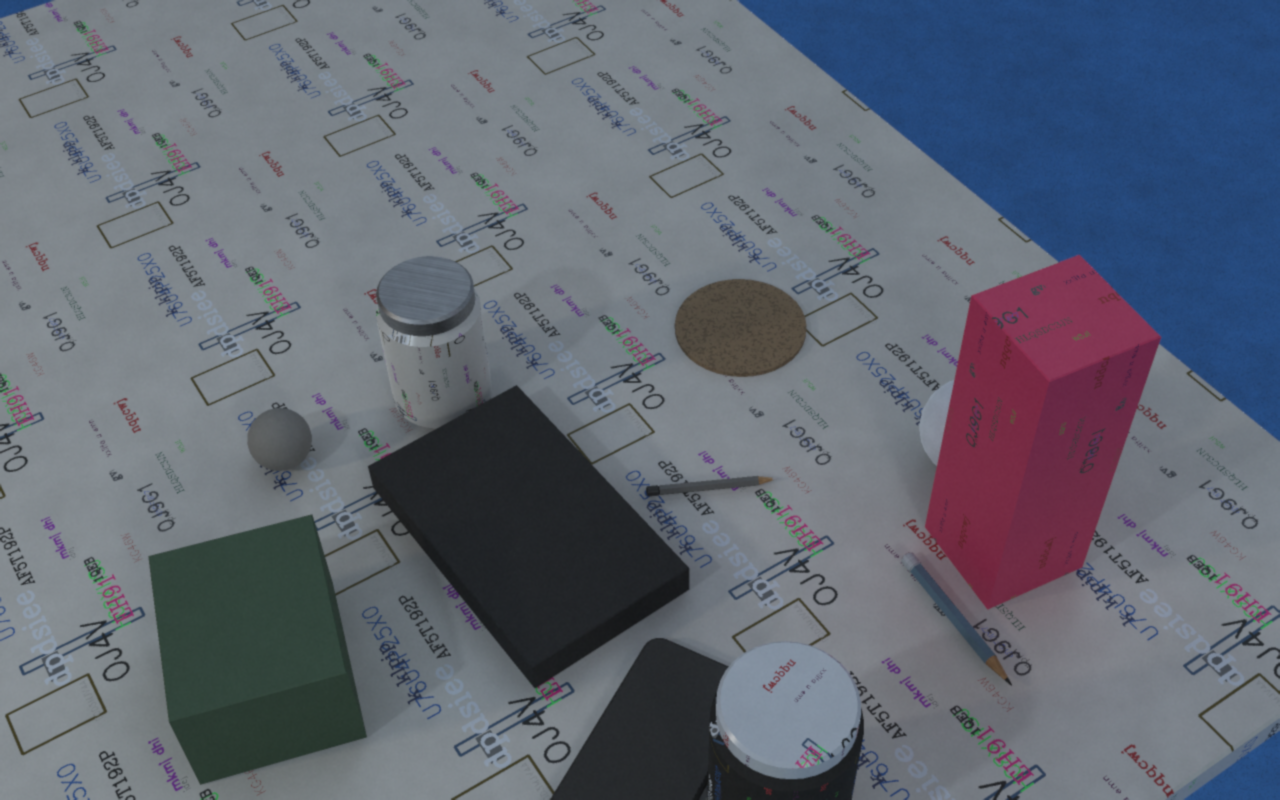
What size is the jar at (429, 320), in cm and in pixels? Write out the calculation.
True size ≈ 11.4 cm
Endpoints: (416, 257), (451, 419)
Size in the image = √((451 − 416)² + (419 − 257)²) = 166 px
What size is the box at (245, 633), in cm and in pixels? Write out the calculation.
True size ≈ 13.6 cm
Endpoints: (221, 537), (278, 761)
Size in the image = √((278 − 221)² + (761 − 537)²) = 231 px
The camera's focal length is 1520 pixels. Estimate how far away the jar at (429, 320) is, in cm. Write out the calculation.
Depth = focal length × true size ÷ size in the image = 1520 × 11.4 ÷ 166 = 104.4 cm
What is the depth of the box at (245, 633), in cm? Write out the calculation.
Depth = focal length × true size ÷ size in the image = 1520 × 13.6 ÷ 231 = 89.5 cm
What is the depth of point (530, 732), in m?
0.902
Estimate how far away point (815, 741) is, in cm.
75.5
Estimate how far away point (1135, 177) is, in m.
2.359
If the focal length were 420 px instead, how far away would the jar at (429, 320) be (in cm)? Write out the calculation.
Depth = focal length × true size ÷ size in the image = 420 × 11.4 ÷ 166 = 28.8 cm
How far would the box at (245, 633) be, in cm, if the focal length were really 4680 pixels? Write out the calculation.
Depth = focal length × true size ÷ size in the image = 4680 × 13.6 ÷ 231 = 275.5 cm
